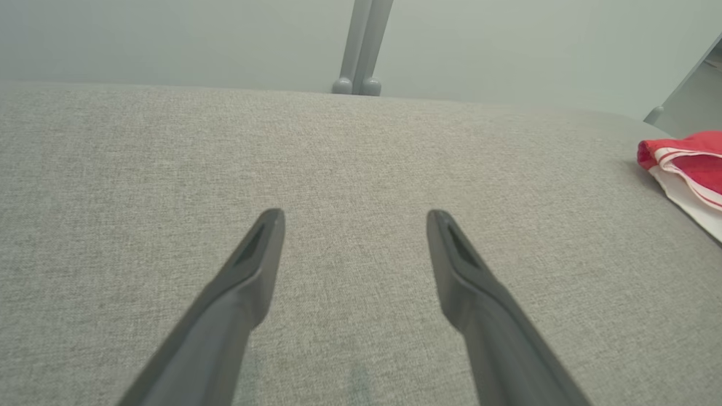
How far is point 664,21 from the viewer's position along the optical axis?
0.804 metres

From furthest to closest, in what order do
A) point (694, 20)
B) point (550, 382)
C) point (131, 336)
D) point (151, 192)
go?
1. point (694, 20)
2. point (151, 192)
3. point (131, 336)
4. point (550, 382)

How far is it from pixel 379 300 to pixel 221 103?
0.202m

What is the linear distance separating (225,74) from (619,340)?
61.5 centimetres

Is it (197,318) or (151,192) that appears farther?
(151,192)

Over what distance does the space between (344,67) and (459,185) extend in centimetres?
46.2

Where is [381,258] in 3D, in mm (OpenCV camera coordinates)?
(11, 31, 201)

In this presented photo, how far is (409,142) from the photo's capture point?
0.299 metres

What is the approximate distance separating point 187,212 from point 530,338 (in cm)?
17.7

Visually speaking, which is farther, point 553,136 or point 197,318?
point 553,136

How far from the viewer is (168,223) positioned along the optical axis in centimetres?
18.3

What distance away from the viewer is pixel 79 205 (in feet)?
0.581

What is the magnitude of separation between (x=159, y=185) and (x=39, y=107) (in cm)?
12.1

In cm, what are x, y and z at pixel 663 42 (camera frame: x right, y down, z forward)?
(72.6, -38.5, 85.1)

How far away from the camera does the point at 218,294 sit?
77mm

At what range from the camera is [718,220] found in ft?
1.019

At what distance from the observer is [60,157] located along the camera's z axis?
0.198m

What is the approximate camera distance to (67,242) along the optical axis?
0.527 ft

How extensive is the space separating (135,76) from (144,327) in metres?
0.538

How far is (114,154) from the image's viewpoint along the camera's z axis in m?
0.210

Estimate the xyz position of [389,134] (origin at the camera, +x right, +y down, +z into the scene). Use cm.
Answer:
(2.4, -5.8, 30.3)

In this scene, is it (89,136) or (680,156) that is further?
(680,156)

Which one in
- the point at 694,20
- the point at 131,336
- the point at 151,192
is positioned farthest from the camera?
the point at 694,20
